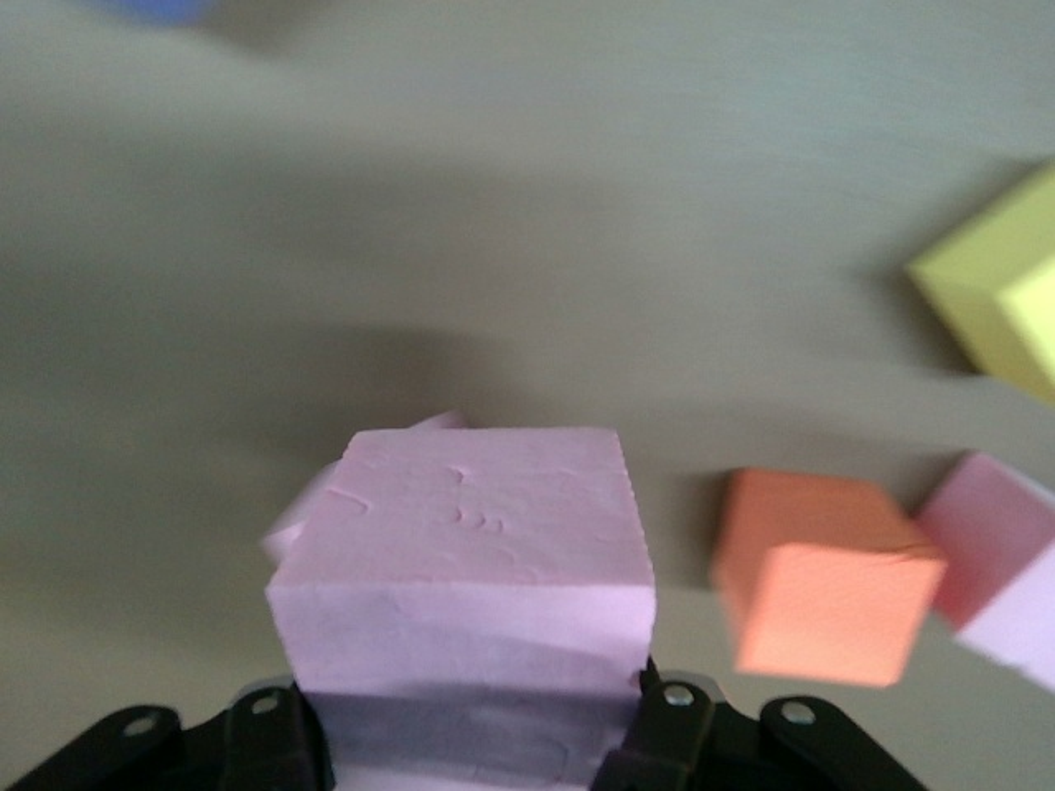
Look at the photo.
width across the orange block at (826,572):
3.5 inches
